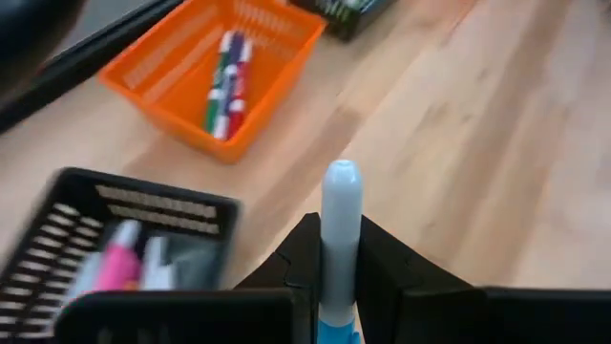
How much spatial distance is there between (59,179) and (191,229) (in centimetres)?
8.5

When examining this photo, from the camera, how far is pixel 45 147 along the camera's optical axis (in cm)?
24.8

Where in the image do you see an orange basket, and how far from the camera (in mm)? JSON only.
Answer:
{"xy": [215, 81], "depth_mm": 284}

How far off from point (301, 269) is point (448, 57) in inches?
14.65

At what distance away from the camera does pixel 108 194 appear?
0.20m

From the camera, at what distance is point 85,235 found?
206mm

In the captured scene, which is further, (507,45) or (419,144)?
(507,45)

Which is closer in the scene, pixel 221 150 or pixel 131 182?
pixel 131 182

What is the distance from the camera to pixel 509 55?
375 mm

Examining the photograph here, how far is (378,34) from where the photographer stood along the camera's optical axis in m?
0.36

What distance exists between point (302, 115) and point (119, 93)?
0.15 meters

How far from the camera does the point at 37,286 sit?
177 millimetres

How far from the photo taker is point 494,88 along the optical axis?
1.134ft

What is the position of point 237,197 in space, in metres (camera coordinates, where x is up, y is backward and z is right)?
(-0.018, -0.250, -0.057)

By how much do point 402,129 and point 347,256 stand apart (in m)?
0.24

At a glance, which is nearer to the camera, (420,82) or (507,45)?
(420,82)

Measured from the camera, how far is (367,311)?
0.08m

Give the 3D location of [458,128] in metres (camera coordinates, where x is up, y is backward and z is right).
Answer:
(0.047, -0.313, 0.154)

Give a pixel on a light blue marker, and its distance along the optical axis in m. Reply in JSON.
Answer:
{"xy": [341, 215], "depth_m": 0.081}
